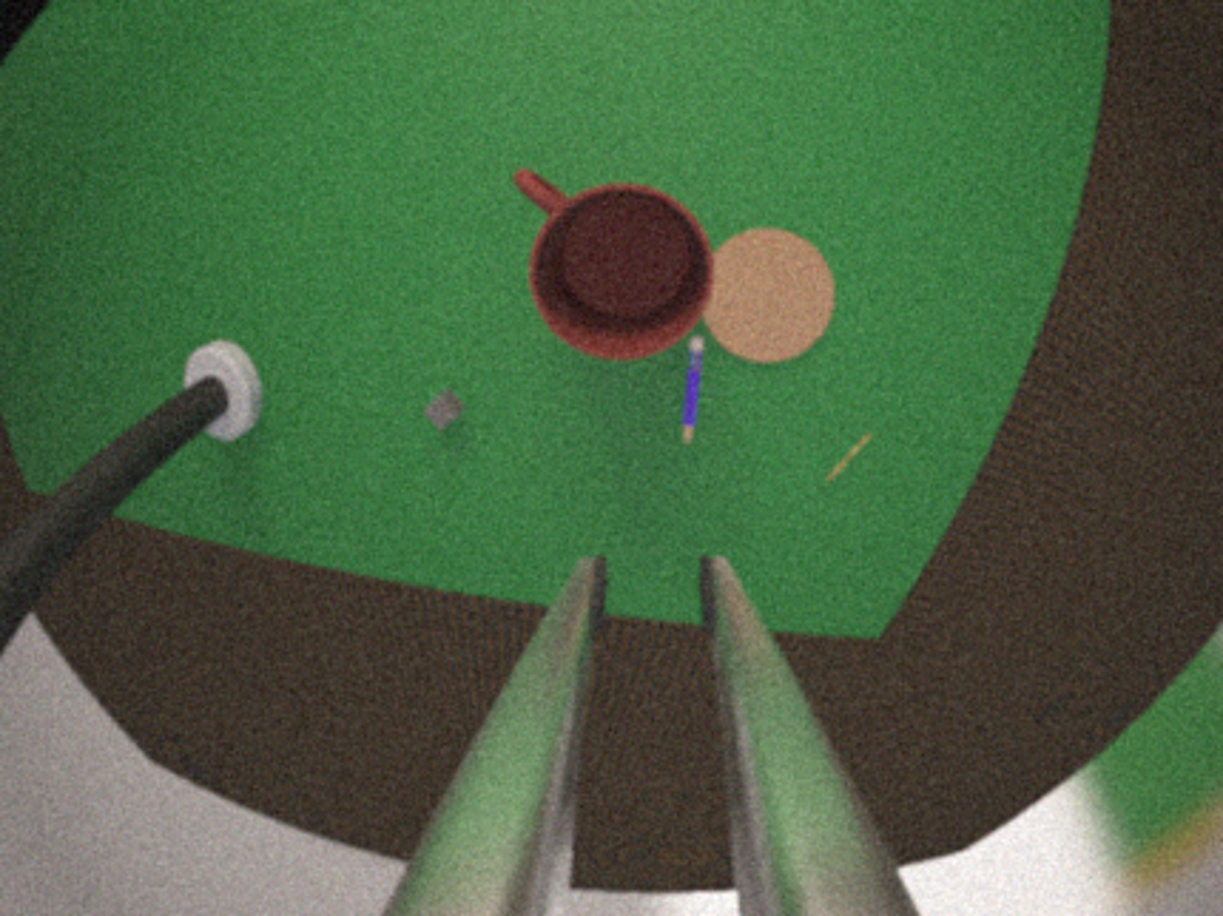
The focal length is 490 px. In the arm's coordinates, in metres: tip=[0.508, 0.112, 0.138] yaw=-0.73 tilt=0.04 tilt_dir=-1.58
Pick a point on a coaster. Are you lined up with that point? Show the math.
Coaster: pixel (769, 294)
Spot straight below the gripper: (644, 354)
Error right in the picture ≈ 0.085 m
Error up in the picture ≈ 0.048 m
Picture right, in the arm's axes = (cos(yaw), sin(yaw)) = (cos(-0.73), sin(-0.73)) = (0.745, -0.667)
Picture up, in the arm's axes = (-sin(yaw), cos(yaw)) = (0.667, 0.745)
Move = error right × picture right + error up × picture up = 0.085 × (0.745, -0.667) + 0.048 × (0.667, 0.745) = (0.095, -0.021) m
New position = tip + move = (0.508, 0.112) + (0.095, -0.021) = (0.603, 0.091) m
Distance to move = √(0.095² + (-0.021)²) = 0.097 m
Lined up (within 0.02 m)? 0.097 ≥ 0.02, so no
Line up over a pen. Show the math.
Pen: pixel (692, 385)
Spot straight below the gripper: (644, 354)
Error right in the picture ≈ 0.034 m
Error up in the picture ≈ -0.021 m
Picture right, in the arm's axes = (cos(yaw), sin(yaw)) = (cos(-0.73), sin(-0.73)) = (0.745, -0.667)
Picture up, in the arm's axes = (-sin(yaw), cos(yaw)) = (0.667, 0.745)
Move = error right × picture right + error up × picture up = 0.034 × (0.745, -0.667) + (-0.021) × (0.667, 0.745) = (0.011, -0.038) m
New position = tip + move = (0.508, 0.112) + (0.011, -0.038) = (0.519, 0.074) m
Distance to move = √(0.011² + (-0.038)²) = 0.040 m
Lined up before moving (within 0.02 m)? 0.040 ≥ 0.02, so no
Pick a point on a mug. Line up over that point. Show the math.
Mug: pixel (618, 268)
Spot straight below the gripper: (644, 354)
Error right in the picture ≈ -0.017 m
Error up in the picture ≈ 0.063 m
Picture right, in the arm's axes = (cos(yaw), sin(yaw)) = (cos(-0.73), sin(-0.73)) = (0.745, -0.667)
Picture up, in the arm's axes = (-sin(yaw), cos(yaw)) = (0.667, 0.745)
Move = error right × picture right + error up × picture up = -0.017 × (0.745, -0.667) + 0.063 × (0.667, 0.745) = (0.029, 0.058) m
New position = tip + move = (0.508, 0.112) + (0.029, 0.058) = (0.537, 0.170) m
Distance to move = √(0.029² + 0.058²) = 0.065 m
Lined up before moving (within 0.02 m)? 0.065 ≥ 0.02, so no
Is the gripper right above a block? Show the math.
Block: pixel (445, 408)
Spot straight below the gripper: (644, 354)
Error right in the picture ≈ -0.146 m
Error up in the picture ≈ -0.027 m
Picture right, in the arm's axes = (cos(yaw), sin(yaw)) = (cos(-0.73), sin(-0.73)) = (0.745, -0.667)
Picture up, in the arm's axes = (-sin(yaw), cos(yaw)) = (0.667, 0.745)
Move = error right × picture right + error up × picture up = -0.146 × (0.745, -0.667) + (-0.027) × (0.667, 0.745) = (-0.127, 0.077) m
New position = tip + move = (0.508, 0.112) + (-0.127, 0.077) = (0.381, 0.189) m
Distance to move = √((-0.127)² + 0.077²) = 0.149 m
Lined up (within 0.02 m)? 0.149 ≥ 0.02, so no
